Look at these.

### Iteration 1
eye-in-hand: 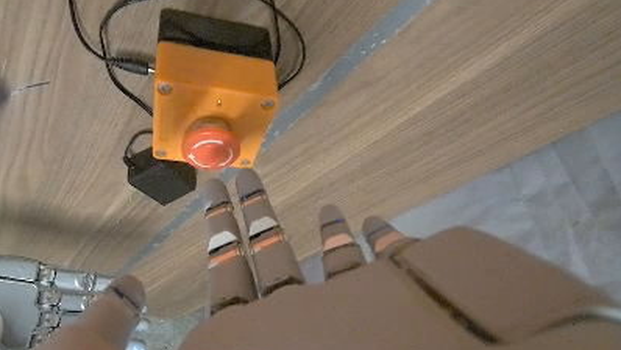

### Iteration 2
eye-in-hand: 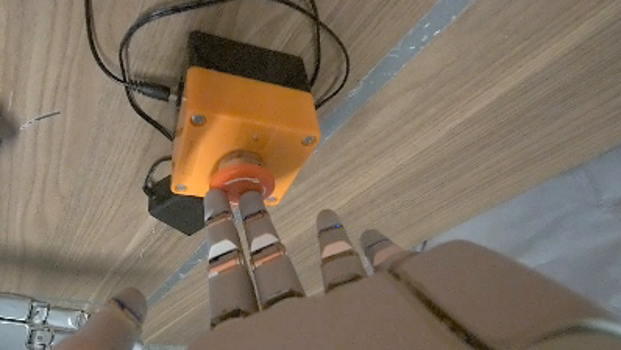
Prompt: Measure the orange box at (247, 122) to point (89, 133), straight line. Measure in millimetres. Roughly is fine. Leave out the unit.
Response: 135

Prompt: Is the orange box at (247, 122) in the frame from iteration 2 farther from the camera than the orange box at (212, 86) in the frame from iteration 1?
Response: nope

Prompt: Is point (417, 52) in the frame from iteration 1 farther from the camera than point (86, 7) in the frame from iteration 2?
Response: yep

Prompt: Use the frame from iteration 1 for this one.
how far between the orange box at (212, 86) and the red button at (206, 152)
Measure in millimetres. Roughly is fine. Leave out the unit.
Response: 40

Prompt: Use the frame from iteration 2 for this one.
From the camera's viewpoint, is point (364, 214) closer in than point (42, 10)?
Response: nope

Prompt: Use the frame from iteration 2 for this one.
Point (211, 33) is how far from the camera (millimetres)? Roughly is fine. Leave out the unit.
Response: 195

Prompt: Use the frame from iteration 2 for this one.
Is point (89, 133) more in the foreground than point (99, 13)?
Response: nope

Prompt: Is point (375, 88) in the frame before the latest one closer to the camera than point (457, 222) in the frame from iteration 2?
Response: yep

